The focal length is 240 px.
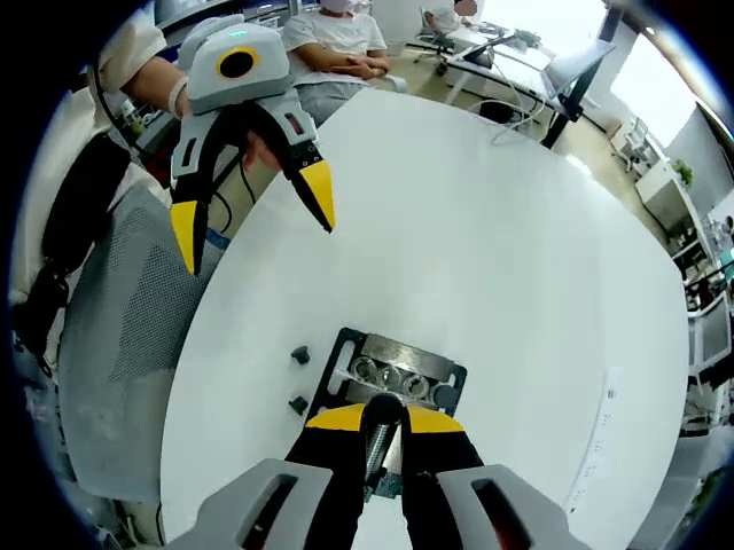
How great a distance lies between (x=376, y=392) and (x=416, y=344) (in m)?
0.08

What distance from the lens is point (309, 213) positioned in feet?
0.95

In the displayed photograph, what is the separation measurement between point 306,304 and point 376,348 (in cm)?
9.8

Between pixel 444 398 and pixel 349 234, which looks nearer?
pixel 444 398

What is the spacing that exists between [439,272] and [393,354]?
0.12m

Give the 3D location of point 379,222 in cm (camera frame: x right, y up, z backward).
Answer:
(0.0, 8.2, -28.8)

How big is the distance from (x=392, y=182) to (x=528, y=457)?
1.311 ft

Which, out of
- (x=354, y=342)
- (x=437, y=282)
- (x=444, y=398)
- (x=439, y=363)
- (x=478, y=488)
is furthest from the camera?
(x=437, y=282)

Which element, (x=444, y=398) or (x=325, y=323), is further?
(x=325, y=323)

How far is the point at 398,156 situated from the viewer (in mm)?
331

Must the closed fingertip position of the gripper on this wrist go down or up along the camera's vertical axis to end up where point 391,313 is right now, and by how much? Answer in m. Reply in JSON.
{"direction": "up", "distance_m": 0.038}

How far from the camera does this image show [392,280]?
264 mm

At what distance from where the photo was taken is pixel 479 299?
26.1cm

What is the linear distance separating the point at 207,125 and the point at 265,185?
4.419 feet

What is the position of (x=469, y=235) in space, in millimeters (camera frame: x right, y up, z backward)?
(115, 70, -289)

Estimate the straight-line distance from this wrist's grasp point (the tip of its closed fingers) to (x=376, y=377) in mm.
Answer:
58

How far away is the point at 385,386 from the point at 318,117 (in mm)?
856

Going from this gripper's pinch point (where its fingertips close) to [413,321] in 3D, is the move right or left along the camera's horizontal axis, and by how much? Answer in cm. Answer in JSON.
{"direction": "right", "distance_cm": 3.2}

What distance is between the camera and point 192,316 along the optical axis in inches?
10.40

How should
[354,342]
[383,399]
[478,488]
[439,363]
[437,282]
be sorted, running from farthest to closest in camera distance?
[437,282] > [354,342] > [439,363] > [383,399] > [478,488]

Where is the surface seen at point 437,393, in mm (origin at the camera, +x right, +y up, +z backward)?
(44, -77, -167)

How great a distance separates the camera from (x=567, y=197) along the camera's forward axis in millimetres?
337

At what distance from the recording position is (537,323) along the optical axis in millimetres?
254

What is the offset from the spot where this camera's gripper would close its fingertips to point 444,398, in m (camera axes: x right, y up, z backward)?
(0.045, -0.019, -0.040)

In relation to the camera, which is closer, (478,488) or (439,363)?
(478,488)

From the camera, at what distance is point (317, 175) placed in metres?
0.14

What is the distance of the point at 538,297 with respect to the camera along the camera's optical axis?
0.871 ft
